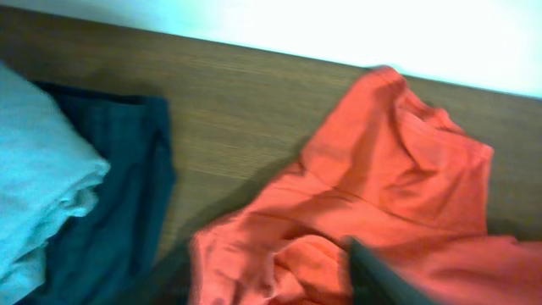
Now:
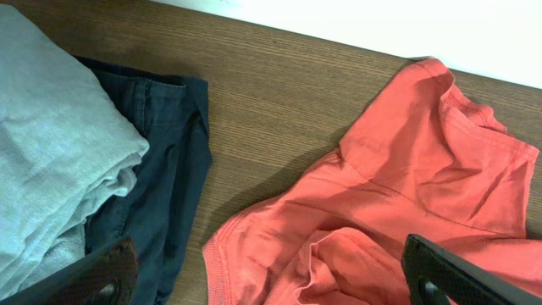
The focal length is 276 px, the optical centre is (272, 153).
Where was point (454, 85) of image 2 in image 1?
[409, 90]
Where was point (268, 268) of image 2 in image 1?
[236, 281]
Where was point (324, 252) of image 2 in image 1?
[290, 261]
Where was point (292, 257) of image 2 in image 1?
[258, 269]
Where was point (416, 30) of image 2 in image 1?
[370, 40]
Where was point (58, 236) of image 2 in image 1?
[15, 261]
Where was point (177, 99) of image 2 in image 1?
[137, 119]
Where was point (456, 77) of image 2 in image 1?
[411, 83]
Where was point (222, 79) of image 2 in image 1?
[184, 96]
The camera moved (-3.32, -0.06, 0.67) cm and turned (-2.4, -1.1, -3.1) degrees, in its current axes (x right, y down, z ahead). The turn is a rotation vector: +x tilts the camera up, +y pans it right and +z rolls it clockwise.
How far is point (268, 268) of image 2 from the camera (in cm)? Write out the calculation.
Match in image 1: (236, 281)
Lens distortion: small
Without the rotation = (236, 281) rotated by (2.4, 1.1, 3.1) degrees = (236, 265)
Parallax in x = 236 - 268 = -32 px
Pixels from centre = 236 - 272 = -36 px
Depth = (focal length * move right - pixels from centre * move ahead) / parallax = (276 * (-3.32) - (-36) * 0.67) / (-32) = (-916.32 - (-24.12)) / (-32) = -892.2 / (-32) = 27.9 cm
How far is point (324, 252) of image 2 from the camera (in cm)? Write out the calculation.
Match in image 1: (290, 261)
Lens distortion: small
Without the rotation = (290, 261) rotated by (2.4, 1.1, 3.1) degrees = (290, 249)
Parallax in x = 290 - 324 = -34 px
Pixels from centre = 290 - 272 = 18 px
Depth = (focal length * move right - pixels from centre * move ahead) / parallax = (276 * (-3.32) - 18 * 0.67) / (-34) = (-916.32 - 12.06) / (-34) = -928.38 / (-34) = 27.3 cm
